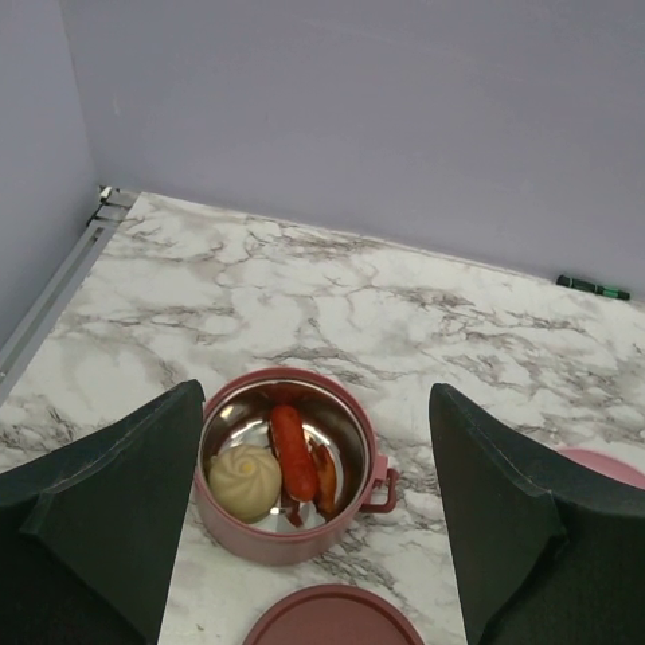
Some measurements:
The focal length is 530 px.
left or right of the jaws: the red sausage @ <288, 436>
With respect to the fingers, the red sausage @ <288, 436> is located on the left.

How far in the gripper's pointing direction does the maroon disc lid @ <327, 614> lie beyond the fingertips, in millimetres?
The remaining forward travel before the fingers are even with the maroon disc lid @ <327, 614> is 6 mm.

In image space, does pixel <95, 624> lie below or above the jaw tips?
Pixel <95, 624> appears below the jaw tips in the image.

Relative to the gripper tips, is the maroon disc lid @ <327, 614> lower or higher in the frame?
The maroon disc lid @ <327, 614> is lower in the frame.

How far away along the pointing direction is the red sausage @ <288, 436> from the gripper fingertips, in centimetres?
The axial distance from the jaws to the red sausage @ <288, 436> is 13.8 cm.

